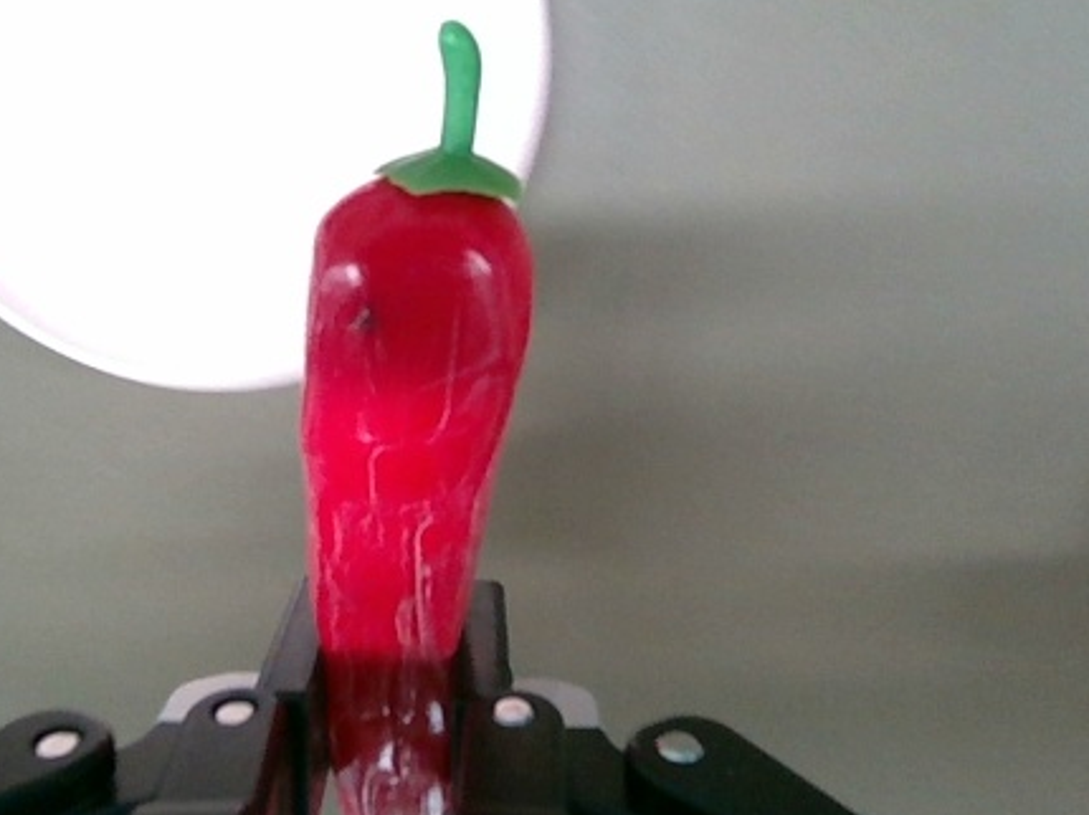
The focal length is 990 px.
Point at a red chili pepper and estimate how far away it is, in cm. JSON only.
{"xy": [419, 282], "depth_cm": 10.3}
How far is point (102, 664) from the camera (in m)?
0.33
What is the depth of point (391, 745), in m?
0.13
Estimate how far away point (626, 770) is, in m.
0.11
